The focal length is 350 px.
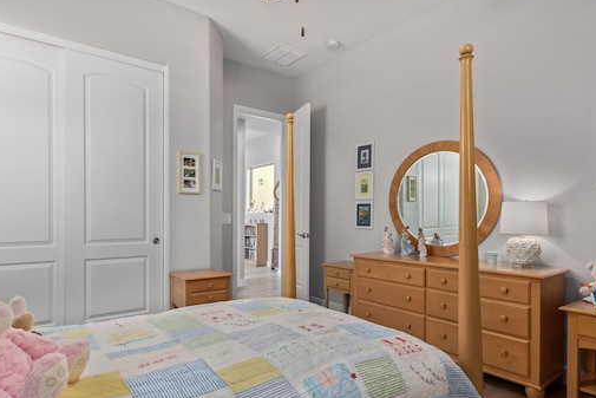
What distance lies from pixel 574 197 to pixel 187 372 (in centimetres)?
273

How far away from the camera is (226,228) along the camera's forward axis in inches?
167

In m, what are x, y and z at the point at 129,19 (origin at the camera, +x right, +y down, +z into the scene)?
(-1.44, -1.52, 2.99)

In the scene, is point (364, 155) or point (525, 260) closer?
point (525, 260)

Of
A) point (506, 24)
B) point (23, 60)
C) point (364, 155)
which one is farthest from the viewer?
point (364, 155)

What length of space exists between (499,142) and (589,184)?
650 millimetres

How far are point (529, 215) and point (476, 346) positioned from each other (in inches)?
57.7

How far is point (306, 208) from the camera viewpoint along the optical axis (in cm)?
424

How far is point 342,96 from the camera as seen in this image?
424 centimetres

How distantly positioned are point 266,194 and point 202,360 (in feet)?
23.5

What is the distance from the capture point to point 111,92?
2883mm

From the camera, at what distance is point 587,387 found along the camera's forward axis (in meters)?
2.18

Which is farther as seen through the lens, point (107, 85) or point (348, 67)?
point (348, 67)

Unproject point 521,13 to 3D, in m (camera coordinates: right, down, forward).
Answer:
(1.65, -1.38, 2.88)

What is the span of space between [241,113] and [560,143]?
3146mm

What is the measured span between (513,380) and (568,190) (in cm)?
133

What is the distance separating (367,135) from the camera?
395 cm

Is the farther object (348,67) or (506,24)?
(348,67)

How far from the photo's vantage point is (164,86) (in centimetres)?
318

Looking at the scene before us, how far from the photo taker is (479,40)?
3.11 m

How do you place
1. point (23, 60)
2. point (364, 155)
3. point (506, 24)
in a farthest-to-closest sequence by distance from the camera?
1. point (364, 155)
2. point (506, 24)
3. point (23, 60)

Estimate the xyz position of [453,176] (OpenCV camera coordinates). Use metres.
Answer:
(1.33, -0.18, 3.18)

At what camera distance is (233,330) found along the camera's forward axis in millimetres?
1368
